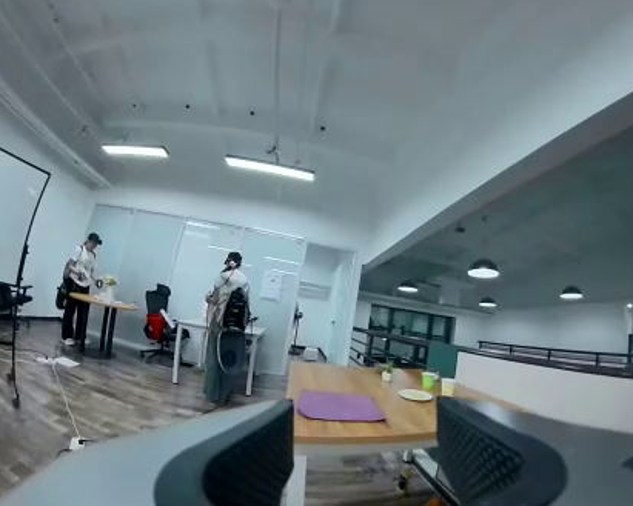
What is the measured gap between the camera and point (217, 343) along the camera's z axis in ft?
7.388

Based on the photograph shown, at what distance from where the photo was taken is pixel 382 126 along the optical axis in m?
3.120

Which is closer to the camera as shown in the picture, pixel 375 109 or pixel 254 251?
pixel 375 109

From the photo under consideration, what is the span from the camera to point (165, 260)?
3948 millimetres

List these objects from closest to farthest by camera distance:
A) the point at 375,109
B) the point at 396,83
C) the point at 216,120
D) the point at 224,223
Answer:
the point at 396,83 → the point at 375,109 → the point at 216,120 → the point at 224,223

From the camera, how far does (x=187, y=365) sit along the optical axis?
11.004ft

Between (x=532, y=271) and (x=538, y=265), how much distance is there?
8.85 inches

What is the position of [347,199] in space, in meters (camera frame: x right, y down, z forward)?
(0.578, -1.063, 4.503)

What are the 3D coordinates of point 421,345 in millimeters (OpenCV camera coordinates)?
(914, 817, 1795)

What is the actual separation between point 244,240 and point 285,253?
2.517ft

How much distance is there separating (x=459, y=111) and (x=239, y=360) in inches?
135.08

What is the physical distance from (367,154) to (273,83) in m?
1.699

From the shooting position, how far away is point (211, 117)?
346.3 centimetres

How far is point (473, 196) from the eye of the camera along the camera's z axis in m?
1.573

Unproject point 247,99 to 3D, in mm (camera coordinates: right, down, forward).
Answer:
(-1064, -2234, 3163)

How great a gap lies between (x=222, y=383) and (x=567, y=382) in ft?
9.438

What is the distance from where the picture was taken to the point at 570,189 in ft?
7.020

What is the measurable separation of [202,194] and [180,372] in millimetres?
3062

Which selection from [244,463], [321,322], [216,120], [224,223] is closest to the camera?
[244,463]

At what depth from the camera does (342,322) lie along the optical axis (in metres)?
4.113

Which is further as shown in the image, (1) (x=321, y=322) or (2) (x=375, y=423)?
(1) (x=321, y=322)

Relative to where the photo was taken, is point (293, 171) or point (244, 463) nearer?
point (244, 463)

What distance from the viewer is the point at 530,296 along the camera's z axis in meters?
4.153
